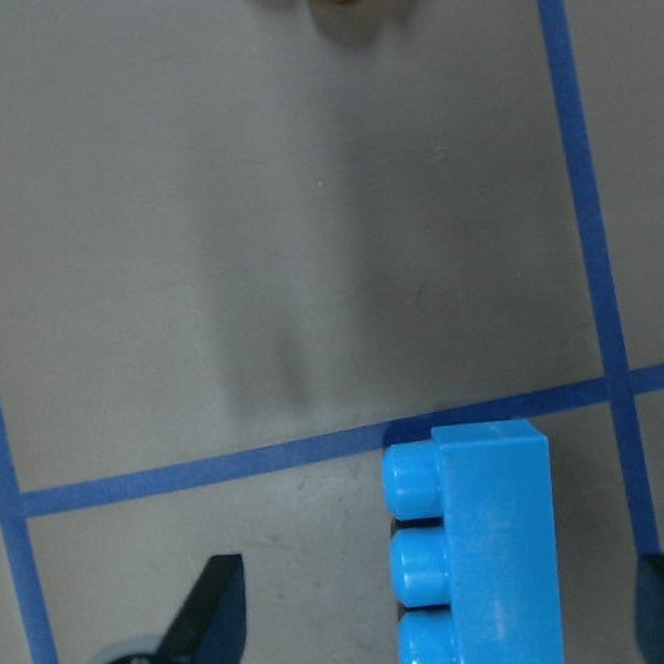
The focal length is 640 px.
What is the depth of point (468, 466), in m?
0.22
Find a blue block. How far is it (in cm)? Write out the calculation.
Location: (476, 577)
Endpoints: (391, 552), (554, 540)
Size in the image = √((554 - 391)² + (552 - 540)²) = 163 px
True size ≈ 5.7 cm
Depth = focal length · true size / size in the image = 640 · 5.7 / 163 = 22.4 cm
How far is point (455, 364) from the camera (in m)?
0.25
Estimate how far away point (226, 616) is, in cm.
13.0
